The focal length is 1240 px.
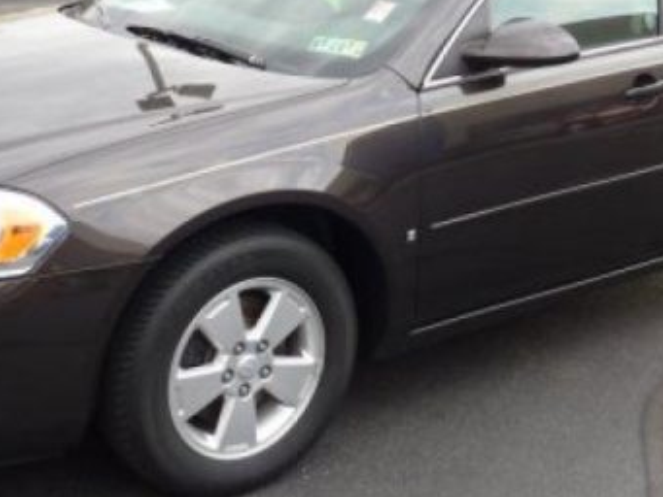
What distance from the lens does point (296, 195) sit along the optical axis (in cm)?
320

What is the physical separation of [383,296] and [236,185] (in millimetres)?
644

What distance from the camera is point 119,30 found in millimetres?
3982

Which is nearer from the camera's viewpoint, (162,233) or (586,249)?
(162,233)

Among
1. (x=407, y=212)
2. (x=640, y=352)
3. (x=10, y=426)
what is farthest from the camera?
(x=640, y=352)

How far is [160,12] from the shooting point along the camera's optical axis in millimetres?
4080

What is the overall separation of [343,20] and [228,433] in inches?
51.1

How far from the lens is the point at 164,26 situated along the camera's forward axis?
3958mm

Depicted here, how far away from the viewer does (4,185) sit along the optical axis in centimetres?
288

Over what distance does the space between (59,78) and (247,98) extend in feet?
1.85

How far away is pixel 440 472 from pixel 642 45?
62.5 inches

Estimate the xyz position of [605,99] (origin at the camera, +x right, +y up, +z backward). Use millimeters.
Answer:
(866, 471, -3924)

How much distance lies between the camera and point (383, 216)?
3.41 meters

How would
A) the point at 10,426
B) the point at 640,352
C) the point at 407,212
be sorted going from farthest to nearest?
the point at 640,352
the point at 407,212
the point at 10,426

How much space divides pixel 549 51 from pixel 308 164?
81 centimetres

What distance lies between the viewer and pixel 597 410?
399 cm

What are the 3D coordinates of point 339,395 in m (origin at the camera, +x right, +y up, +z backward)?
(0.02, -0.40, -3.49)

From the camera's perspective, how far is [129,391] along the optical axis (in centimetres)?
302

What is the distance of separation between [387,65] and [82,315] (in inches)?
46.4

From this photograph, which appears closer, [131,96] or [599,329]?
[131,96]

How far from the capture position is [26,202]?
9.39ft

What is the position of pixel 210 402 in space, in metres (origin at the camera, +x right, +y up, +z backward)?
(-0.31, -0.39, -3.23)
